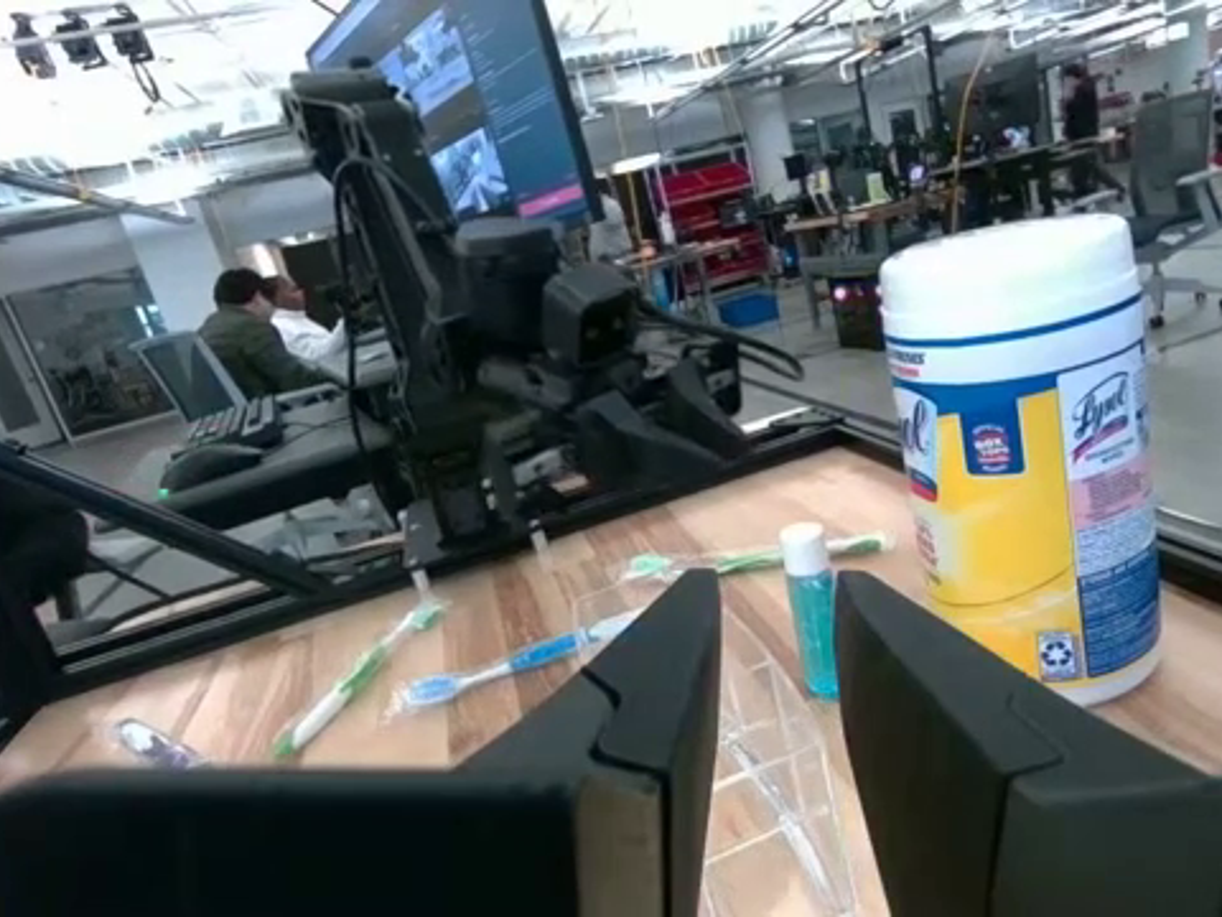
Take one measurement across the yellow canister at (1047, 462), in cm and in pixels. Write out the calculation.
Actual span ≈ 9.9 cm
Edge pixels: (911, 475), (1146, 453)
Span in the image = √((1146 - 911)² + (475 - 453)²) = 236 px
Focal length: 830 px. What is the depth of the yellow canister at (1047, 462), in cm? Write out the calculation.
Distance = focal length × actual span / span in the image = 830 × 9.9 / 236 = 34.8 cm
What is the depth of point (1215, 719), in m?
0.353
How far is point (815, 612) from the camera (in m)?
0.416
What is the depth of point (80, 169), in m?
5.032
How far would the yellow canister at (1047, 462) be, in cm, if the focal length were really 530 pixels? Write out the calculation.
Distance = focal length × actual span / span in the image = 530 × 9.9 / 236 = 22.2 cm
